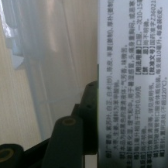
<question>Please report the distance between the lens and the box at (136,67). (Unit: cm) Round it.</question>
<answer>6 cm.</answer>
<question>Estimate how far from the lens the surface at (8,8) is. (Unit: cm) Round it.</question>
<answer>20 cm.</answer>
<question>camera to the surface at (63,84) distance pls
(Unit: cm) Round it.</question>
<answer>20 cm.</answer>
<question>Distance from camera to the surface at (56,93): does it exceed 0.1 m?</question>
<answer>Yes.</answer>
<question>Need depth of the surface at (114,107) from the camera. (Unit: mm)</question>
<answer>66 mm.</answer>
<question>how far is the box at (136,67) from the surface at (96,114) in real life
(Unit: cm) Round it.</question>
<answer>3 cm.</answer>
